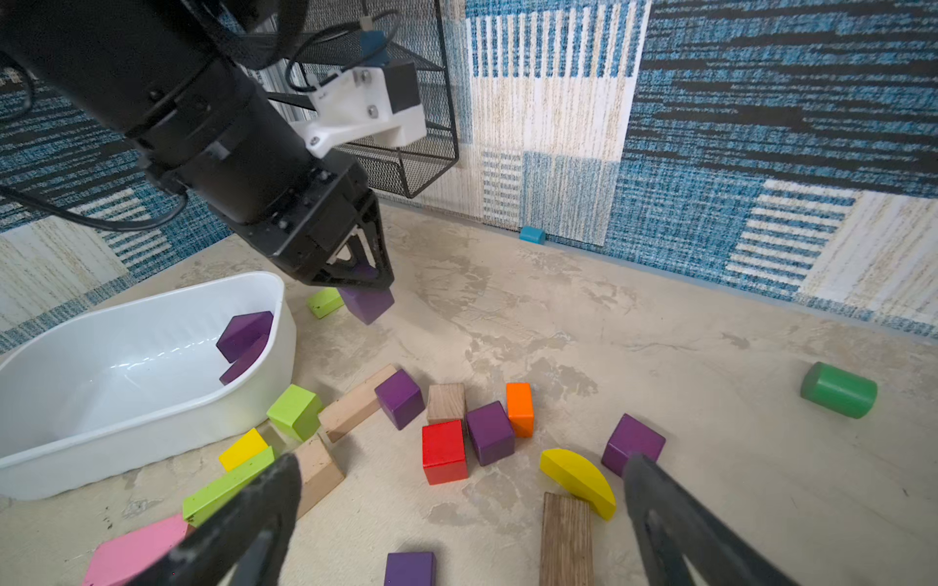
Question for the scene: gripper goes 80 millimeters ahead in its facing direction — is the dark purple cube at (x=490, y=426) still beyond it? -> yes
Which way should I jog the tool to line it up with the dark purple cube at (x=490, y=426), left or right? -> right
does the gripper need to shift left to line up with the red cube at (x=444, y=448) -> yes
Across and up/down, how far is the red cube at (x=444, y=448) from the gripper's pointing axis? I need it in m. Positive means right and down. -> (-0.015, 0.116)
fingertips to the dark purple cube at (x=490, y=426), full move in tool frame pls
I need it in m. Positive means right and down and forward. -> (0.019, 0.109, 0.119)
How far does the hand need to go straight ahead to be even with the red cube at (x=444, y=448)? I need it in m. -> 0.105
